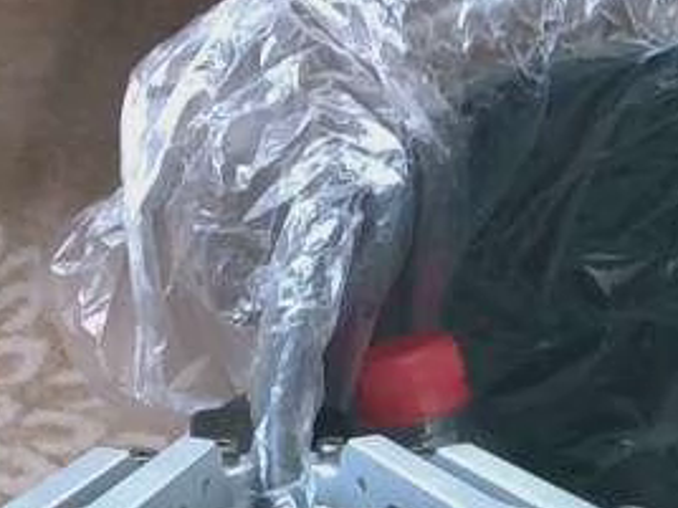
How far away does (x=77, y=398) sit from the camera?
691 mm

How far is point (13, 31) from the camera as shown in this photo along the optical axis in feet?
3.16

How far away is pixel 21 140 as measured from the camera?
2.797 feet

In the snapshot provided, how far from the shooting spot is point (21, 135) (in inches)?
33.78

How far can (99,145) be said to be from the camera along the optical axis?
35.25 inches

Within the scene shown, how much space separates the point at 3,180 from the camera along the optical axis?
0.81 meters
